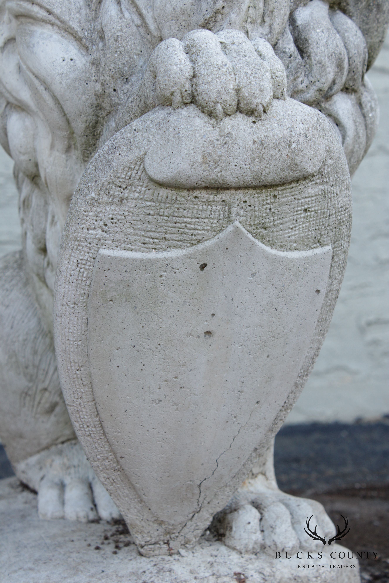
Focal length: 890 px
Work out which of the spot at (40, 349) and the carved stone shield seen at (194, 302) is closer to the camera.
the carved stone shield seen at (194, 302)
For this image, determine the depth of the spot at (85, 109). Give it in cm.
86.8 centimeters
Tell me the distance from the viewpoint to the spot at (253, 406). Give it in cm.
86.6 centimeters
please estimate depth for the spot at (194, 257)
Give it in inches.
31.3 inches
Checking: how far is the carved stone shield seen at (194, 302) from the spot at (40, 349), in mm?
316 millimeters
